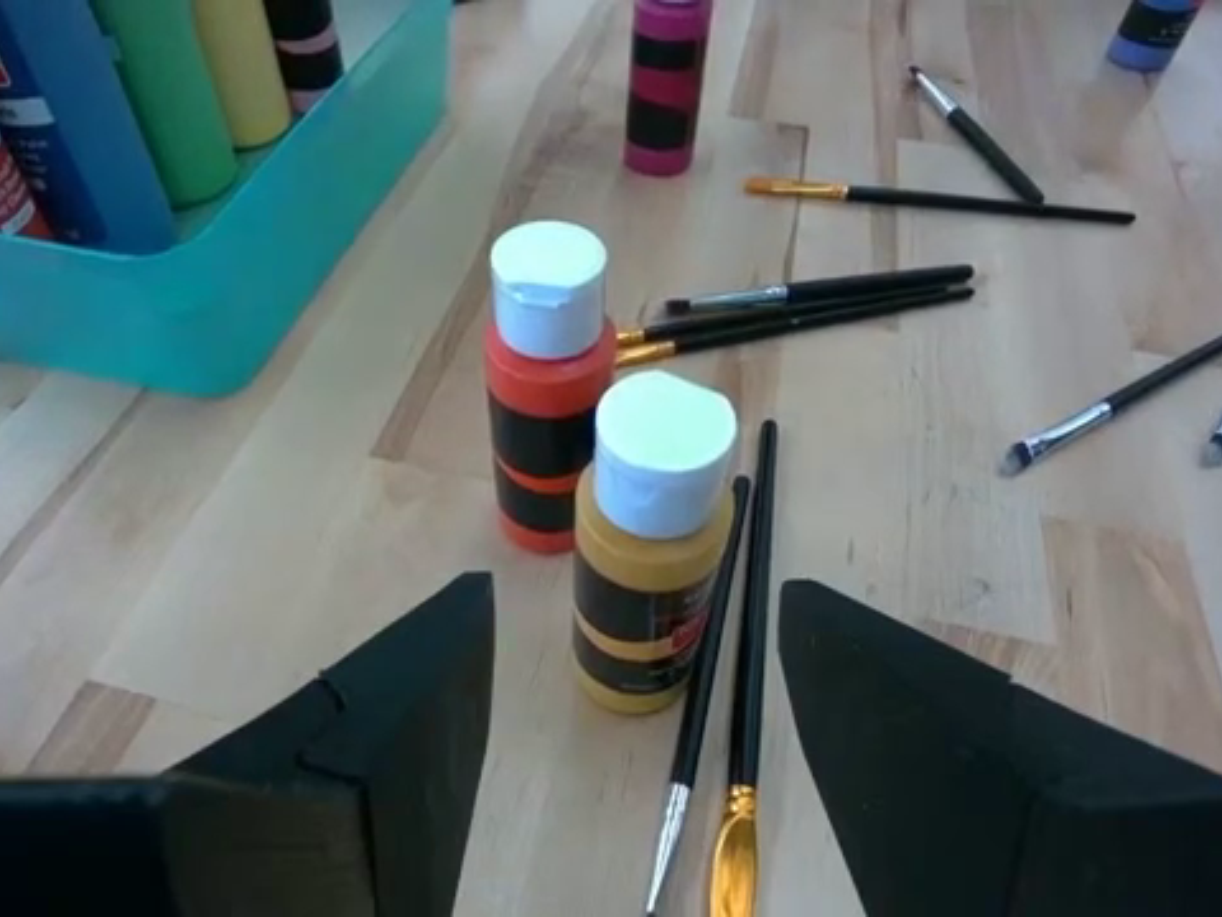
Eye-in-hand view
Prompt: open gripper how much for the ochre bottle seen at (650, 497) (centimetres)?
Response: 3.2

